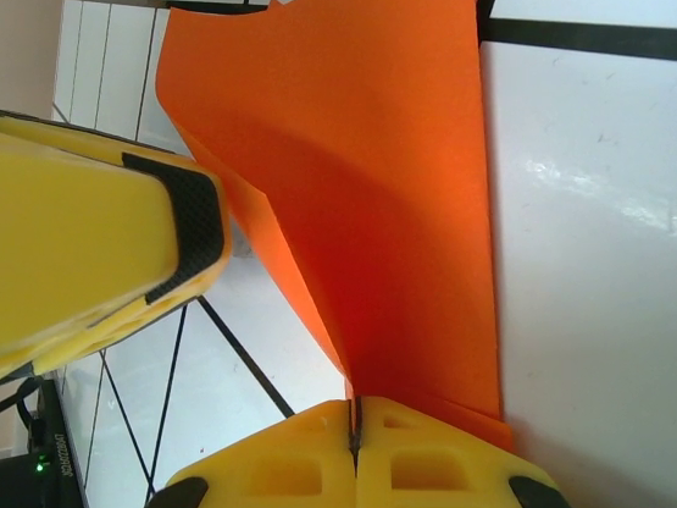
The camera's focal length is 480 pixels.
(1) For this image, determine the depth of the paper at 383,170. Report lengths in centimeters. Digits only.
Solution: 9.9
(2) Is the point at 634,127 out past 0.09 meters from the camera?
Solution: No.
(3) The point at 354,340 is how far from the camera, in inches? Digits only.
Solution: 4.1
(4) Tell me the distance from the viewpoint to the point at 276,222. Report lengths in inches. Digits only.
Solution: 4.6
